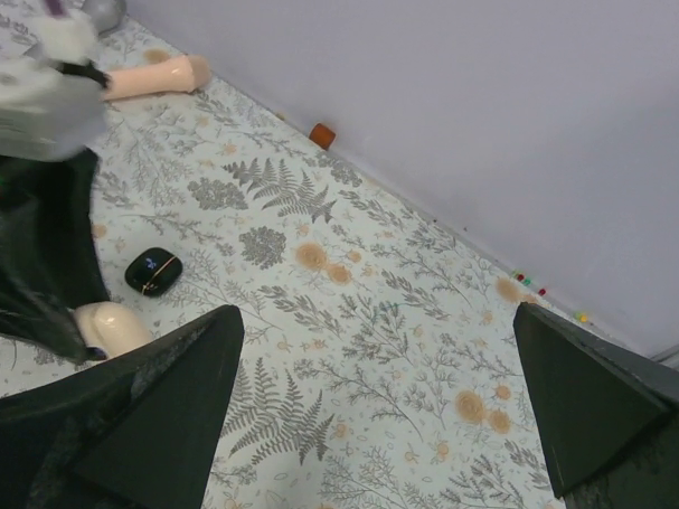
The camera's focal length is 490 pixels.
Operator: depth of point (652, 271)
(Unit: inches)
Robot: 24.3 in.
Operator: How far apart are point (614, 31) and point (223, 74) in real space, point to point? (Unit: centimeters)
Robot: I get 54.0 cm.
